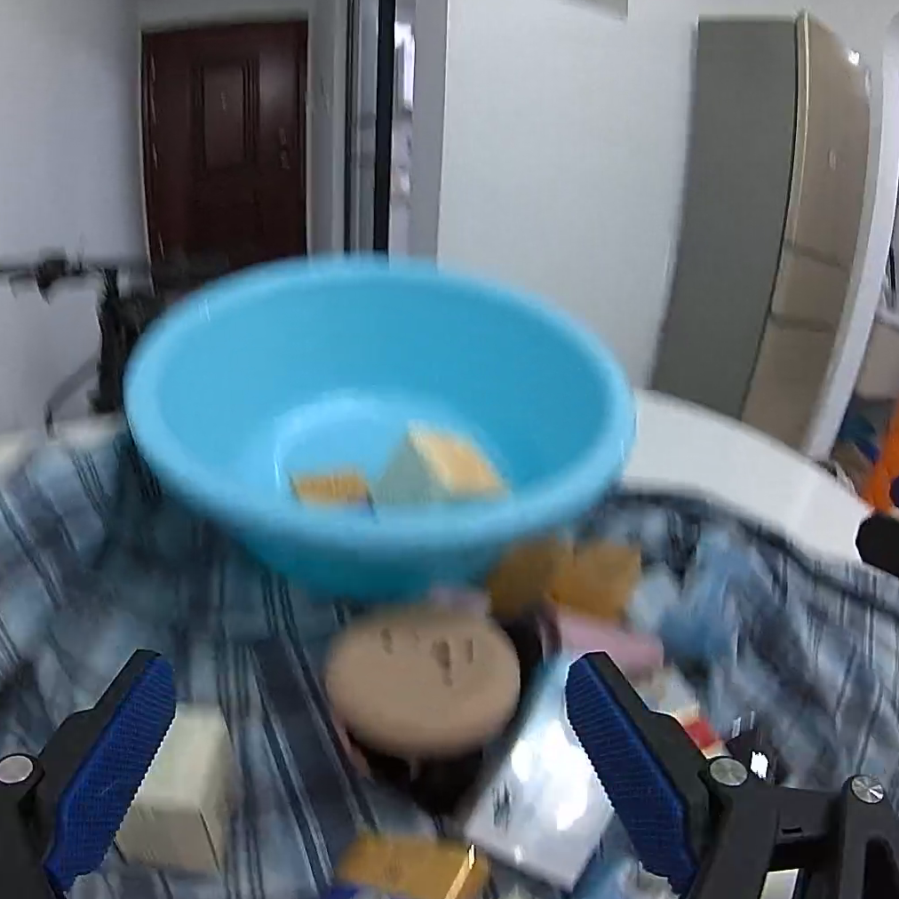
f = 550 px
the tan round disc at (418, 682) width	8.0 cm.
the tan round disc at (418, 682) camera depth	21.3 cm.
